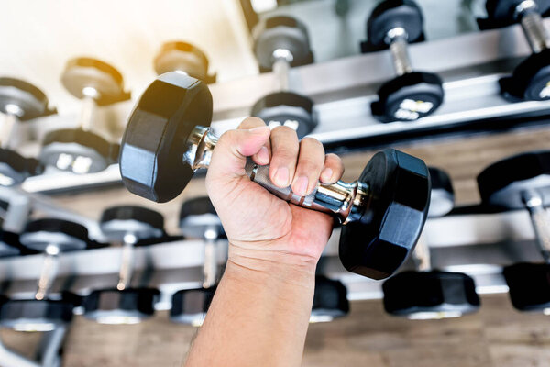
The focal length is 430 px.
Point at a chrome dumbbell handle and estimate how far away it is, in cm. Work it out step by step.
Pixel: (258, 174)
Edges: (187, 145), (361, 209)
Size in pixels = sqrt((361 - 187)^2 + (209 - 145)^2) = 185 px
Real size: about 14.1 cm
Depth = focal length * real size / size in pixels = 430 * 14.1 / 185 = 32.8 cm
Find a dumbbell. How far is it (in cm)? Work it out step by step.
Pixel: (354, 205)
Edges: (128, 125), (420, 227)
Size in pixels = sqrt((420 - 128)^2 + (227 - 125)^2) = 309 px
Real size: about 22.5 cm
Depth = focal length * real size / size in pixels = 430 * 22.5 / 309 = 31.3 cm
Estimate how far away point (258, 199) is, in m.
0.349
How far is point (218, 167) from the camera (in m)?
0.329
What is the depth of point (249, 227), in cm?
36.0
